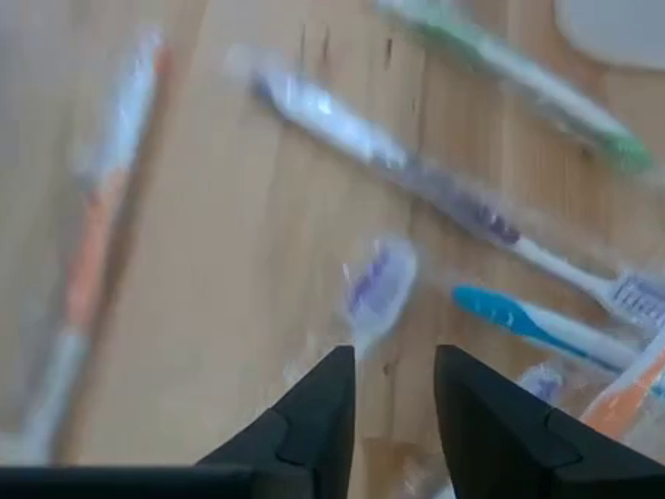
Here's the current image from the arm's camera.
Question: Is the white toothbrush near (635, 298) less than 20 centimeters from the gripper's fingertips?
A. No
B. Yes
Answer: B

